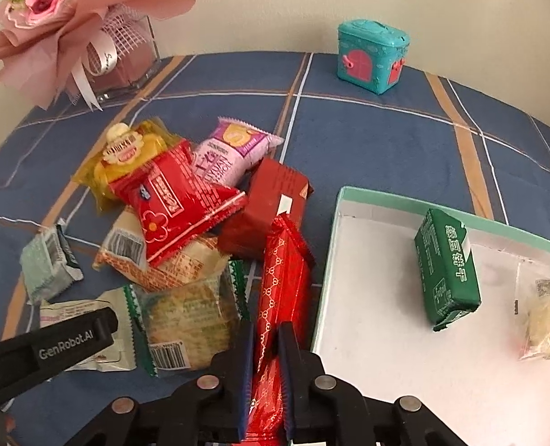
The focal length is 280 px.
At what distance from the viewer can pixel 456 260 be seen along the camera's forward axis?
0.140 meters

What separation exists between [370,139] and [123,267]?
249mm

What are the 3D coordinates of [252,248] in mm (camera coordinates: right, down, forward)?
(-14, 16, 179)

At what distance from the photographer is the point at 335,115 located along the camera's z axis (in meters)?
0.283

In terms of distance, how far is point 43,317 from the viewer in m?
0.143

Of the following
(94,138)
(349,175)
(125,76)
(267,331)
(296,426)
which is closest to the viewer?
(296,426)

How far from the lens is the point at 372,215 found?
204 millimetres

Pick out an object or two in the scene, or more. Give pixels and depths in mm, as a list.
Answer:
- dark green wrapped biscuit bar [447, 269]: 138 mm
- blue plaid-clothed desk [370, 136]: 263 mm

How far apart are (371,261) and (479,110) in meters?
0.343

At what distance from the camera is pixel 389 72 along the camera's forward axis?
29.3 centimetres

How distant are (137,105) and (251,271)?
299mm

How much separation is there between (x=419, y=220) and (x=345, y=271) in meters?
0.074

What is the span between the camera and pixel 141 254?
16.9 cm

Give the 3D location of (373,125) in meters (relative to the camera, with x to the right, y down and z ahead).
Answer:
(0.106, -0.107, 0.274)

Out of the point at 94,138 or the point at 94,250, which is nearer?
the point at 94,250

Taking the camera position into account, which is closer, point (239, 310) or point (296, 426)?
point (296, 426)

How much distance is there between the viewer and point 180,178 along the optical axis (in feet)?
0.523

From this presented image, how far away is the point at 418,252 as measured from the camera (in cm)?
18.8
